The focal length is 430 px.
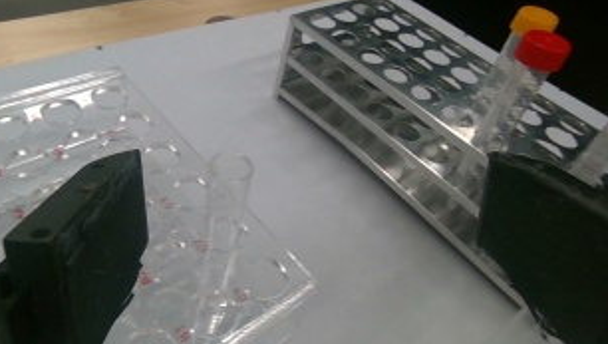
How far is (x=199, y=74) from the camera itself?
0.354 m

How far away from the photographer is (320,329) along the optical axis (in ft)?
0.745

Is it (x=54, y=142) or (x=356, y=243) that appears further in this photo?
(x=356, y=243)

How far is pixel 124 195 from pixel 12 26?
0.395m

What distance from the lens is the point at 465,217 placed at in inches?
10.93

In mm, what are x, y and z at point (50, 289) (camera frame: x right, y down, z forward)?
(-38, 17, 61)

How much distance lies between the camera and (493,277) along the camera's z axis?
0.268m

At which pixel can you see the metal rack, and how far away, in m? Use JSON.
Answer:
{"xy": [402, 80], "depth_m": 0.278}

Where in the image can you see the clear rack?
[86,148]

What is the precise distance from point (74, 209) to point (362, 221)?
0.762 feet

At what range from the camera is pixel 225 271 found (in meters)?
0.157

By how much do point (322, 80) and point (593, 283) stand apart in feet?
0.829

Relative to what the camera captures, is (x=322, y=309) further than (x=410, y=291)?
No

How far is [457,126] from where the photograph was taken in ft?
0.833

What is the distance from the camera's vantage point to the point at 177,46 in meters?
0.376

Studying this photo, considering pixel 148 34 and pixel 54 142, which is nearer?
pixel 54 142

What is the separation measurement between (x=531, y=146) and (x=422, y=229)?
0.083 meters

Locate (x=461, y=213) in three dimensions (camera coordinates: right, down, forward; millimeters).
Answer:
(98, 26, 279)

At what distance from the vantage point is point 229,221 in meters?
0.158
